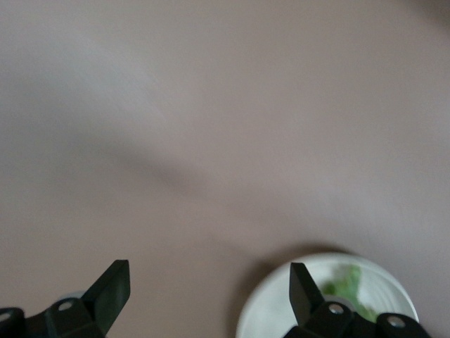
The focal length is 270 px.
Does the beige plate at [270, 313] lie on the left-hand or right-hand side of the gripper?
Right

How far forward is the beige plate at [270, 313], measured from the fingertips along where the gripper points? Roughly is fine.
12cm

